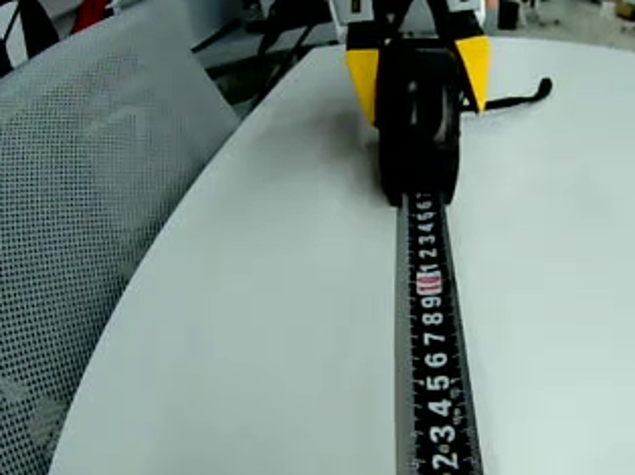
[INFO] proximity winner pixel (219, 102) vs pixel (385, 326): Pixel (385, 326).
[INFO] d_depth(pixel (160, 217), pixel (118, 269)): 1.7 inches.
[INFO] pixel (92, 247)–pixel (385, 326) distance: 8.0 inches.
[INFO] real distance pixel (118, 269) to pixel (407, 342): 8.1 inches.
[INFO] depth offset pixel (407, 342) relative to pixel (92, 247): -3.7 inches.
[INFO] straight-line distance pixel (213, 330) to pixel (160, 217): 6.0 inches.
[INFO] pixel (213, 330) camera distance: 7.7 inches.
